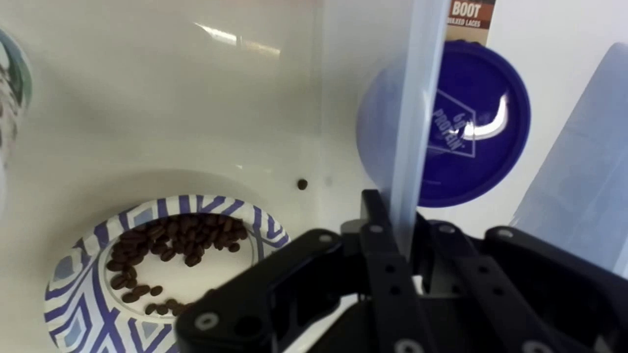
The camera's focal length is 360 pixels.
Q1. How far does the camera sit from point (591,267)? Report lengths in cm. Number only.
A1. 10.8

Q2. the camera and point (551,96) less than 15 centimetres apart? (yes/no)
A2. No.

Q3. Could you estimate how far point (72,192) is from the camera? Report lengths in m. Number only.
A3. 0.209

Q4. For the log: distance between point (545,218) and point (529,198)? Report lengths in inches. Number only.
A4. 1.0

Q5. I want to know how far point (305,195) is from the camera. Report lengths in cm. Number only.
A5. 28.0

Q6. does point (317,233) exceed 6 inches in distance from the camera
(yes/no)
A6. No.

